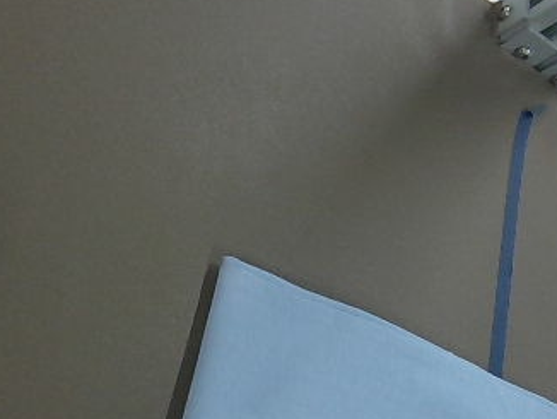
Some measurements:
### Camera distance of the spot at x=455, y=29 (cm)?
Estimated at 46.9 centimetres.

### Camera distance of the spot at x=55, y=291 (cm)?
Estimated at 29.1 centimetres.

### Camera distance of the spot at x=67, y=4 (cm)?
Estimated at 33.3 centimetres.

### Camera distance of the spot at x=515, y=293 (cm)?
Estimated at 43.2 centimetres.

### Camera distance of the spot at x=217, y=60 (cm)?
Estimated at 36.7 centimetres.

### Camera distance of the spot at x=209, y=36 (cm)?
Estimated at 36.9 centimetres.

